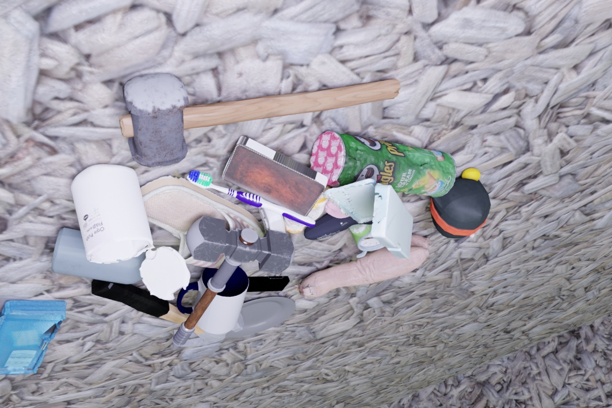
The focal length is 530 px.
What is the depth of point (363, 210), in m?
0.678
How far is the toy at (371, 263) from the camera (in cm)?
102.1
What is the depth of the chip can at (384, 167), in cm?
74.4
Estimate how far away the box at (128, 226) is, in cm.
62.3
